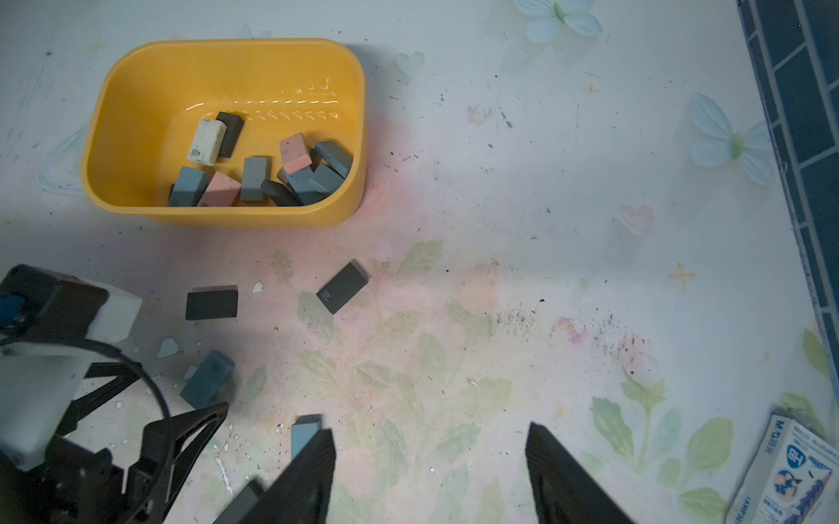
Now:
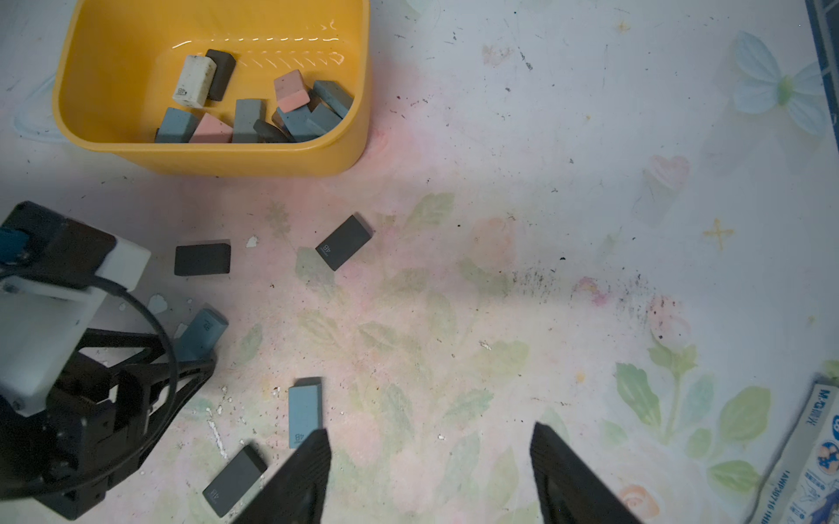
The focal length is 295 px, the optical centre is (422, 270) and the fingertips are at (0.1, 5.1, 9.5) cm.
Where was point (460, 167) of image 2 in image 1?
[448, 217]
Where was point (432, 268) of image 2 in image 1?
[423, 310]
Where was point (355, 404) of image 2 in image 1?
[352, 440]
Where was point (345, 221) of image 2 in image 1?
[343, 267]
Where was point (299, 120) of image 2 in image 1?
[302, 178]
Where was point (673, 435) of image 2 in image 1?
[646, 465]
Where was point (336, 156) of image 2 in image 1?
[336, 211]
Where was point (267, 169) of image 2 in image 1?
[273, 223]
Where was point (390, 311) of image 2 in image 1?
[385, 351]
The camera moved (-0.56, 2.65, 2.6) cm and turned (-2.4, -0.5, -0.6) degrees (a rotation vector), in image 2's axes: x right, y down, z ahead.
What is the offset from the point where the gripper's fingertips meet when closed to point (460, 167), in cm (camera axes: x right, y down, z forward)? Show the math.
Match in image 1: (448, 217)
Lens distortion: small, but non-square pixels can throw off triangulation
Depth ≈ 28.1 cm
Right of the camera ≈ 3.6 cm
Down from the camera ≈ -9.1 cm
Offset = (right, down, depth) - fingertips = (3.6, -9.1, 28.1) - (0.1, 5.1, 9.5) = (3.5, -14.2, 18.6) cm
Between the fingers? no
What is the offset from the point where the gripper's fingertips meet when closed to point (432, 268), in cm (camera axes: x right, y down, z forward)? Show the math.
Match in image 1: (423, 310)
Lens distortion: small, but non-square pixels can throw off triangulation
Depth ≈ 26.6 cm
Right of the camera = (x - centre x) · depth / focal length = (432 - 422) · 26.6 / 295 = 0.9 cm
Down from the camera = (y - centre y) · depth / focal length = (268 - 270) · 26.6 / 295 = -0.2 cm
Offset = (right, down, depth) - fingertips = (0.9, -0.2, 26.6) - (0.1, 5.1, 9.5) = (0.8, -5.3, 17.1) cm
Between the fingers? no
